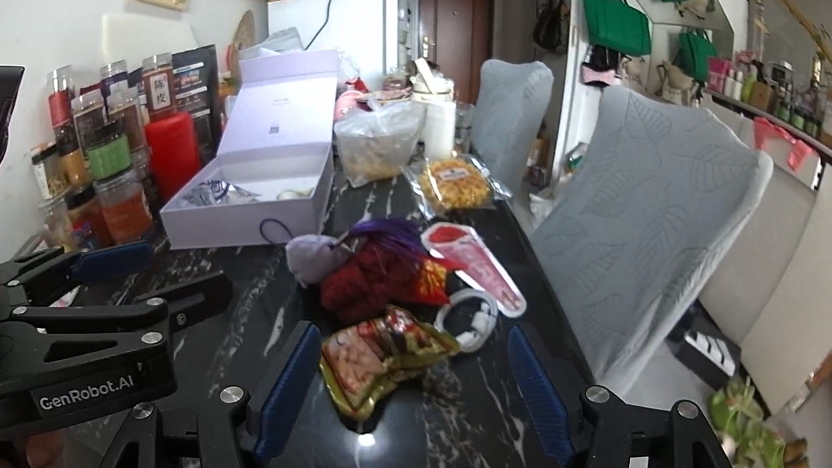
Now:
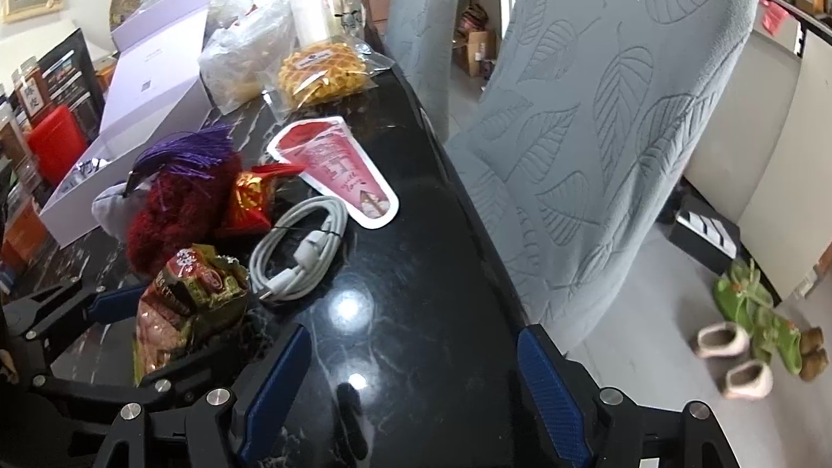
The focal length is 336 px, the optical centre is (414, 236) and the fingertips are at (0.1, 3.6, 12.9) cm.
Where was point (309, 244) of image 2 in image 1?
[484, 321]
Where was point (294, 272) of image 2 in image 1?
[473, 336]
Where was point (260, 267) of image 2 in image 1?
[440, 328]
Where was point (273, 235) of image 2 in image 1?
[446, 308]
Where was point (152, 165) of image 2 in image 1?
[364, 234]
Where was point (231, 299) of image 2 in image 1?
[438, 353]
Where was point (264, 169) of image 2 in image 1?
[440, 260]
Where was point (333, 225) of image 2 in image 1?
[492, 311]
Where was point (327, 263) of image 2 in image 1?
[490, 334]
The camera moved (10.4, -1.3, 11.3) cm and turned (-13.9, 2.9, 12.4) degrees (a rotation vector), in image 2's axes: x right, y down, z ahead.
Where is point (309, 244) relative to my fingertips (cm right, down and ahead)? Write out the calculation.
Same point in image 1: (484, 321)
Lens distortion: small
Corrected for the turn = (484, 321) rotated by (13.9, -2.9, -12.4) degrees = (472, 223)
Disparity in x = 472 − 309 = 163 px
Pixels from centre = 472 − 414 = 58 px
Depth = (focal length × move right − pixels from centre × move ahead) / disparity = (336 × 10.4 − 58 × 11.3) / 163 = (3494.4 − 655.4) / 163 = 2839 / 163 = 17.4 cm
Right of the camera ≈ -5.6 cm
Down from the camera ≈ 0.4 cm
Offset = (right, down, depth) − fingertips = (-5.6, 0.4, 17.4) − (0.1, 3.6, 12.9) = (-5.7, -3.2, 4.5) cm
Is that point where the fingertips would close? no
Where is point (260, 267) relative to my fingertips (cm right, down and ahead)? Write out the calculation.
Same point in image 1: (440, 328)
Lens distortion: too large to triangulate
Depth ≈ 17.3 cm
Right of the camera ≈ -8.6 cm
Down from the camera ≈ 1.7 cm
Offset = (right, down, depth) − fingertips = (-8.6, 1.7, 17.3) − (0.1, 3.6, 12.9) = (-8.7, -1.9, 4.4) cm
Is that point where the fingertips would close? no
